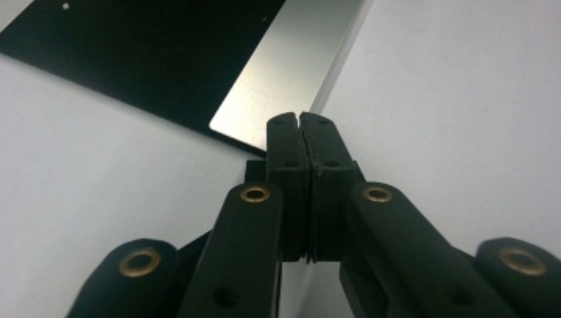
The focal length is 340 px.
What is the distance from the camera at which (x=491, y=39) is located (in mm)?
132

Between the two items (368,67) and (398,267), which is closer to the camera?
(398,267)

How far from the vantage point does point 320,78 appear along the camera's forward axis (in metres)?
0.125

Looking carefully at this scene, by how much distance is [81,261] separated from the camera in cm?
9.8

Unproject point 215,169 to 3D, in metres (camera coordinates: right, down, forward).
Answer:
(-0.021, 0.003, 0.110)

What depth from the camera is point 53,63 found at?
12.9cm

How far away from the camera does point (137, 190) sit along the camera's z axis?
0.107 meters

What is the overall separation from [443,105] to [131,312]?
11.5 centimetres

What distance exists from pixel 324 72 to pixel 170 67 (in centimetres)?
5.8

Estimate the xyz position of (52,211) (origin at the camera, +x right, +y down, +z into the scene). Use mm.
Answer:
(-72, 16, 105)

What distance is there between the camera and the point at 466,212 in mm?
103

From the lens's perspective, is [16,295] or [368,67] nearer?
[16,295]

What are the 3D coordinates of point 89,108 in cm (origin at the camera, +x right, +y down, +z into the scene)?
(-7.0, -1.8, 12.2)

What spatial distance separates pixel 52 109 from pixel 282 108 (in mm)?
84

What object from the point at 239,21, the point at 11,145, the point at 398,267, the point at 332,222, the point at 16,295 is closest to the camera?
the point at 398,267

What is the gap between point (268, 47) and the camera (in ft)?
0.434

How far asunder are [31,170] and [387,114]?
0.401 ft

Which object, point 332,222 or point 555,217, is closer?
point 332,222

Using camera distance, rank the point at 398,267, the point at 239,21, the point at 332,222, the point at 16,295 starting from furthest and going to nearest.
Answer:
the point at 239,21 > the point at 16,295 > the point at 332,222 > the point at 398,267

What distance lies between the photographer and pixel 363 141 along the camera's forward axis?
114 mm

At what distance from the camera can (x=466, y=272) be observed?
0.048 metres

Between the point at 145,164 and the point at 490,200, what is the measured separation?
0.360 ft
